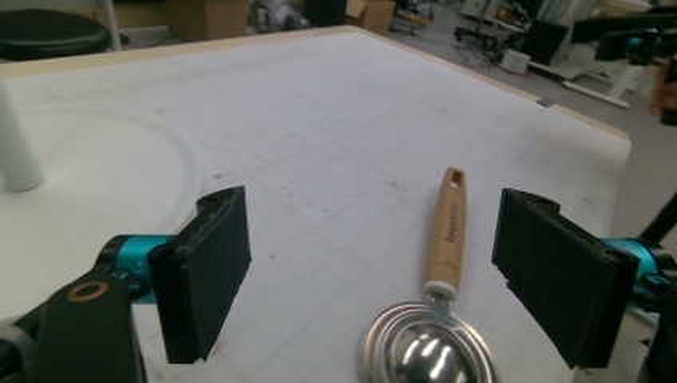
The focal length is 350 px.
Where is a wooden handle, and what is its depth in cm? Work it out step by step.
Position in the image: (447, 236)
Edge pixels: (432, 231), (464, 235)
Span in pixels = sqrt((464 - 432)**2 + (235 - 231)**2) = 32 px
Actual span ~ 2.2 cm
Distance = focal length * actual span / span in pixels = 350 * 2.2 / 32 = 24.1 cm
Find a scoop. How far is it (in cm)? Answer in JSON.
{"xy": [422, 347], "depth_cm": 18.9}
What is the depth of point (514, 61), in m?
3.01
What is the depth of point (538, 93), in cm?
268.5
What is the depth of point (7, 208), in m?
0.20
